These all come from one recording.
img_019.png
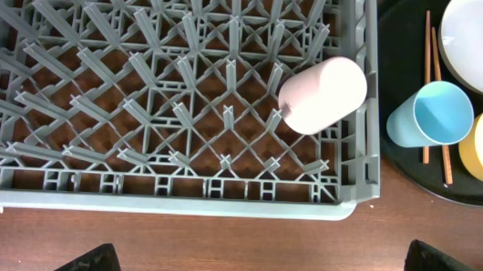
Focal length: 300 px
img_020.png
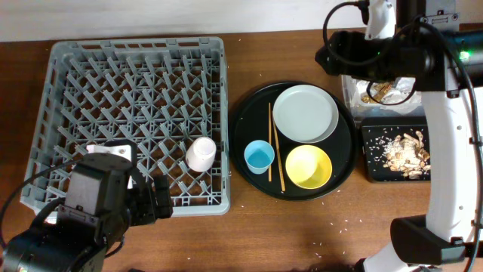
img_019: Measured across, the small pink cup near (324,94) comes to 6.2 cm.
